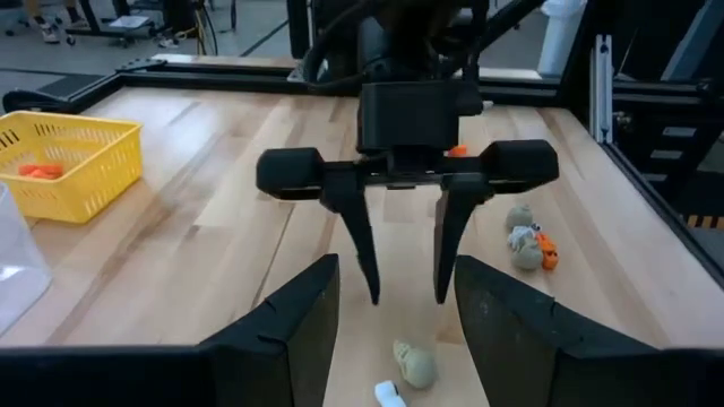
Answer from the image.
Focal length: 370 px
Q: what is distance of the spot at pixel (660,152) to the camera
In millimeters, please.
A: 580 millimeters.
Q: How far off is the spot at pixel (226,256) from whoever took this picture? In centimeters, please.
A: 30.9 centimeters.
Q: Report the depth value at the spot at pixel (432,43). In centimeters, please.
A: 22.9 centimeters.
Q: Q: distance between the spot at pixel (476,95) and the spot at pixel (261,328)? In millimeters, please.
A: 155 millimeters.
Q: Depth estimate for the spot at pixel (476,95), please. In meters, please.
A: 0.178 meters.
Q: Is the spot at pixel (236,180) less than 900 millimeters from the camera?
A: Yes.
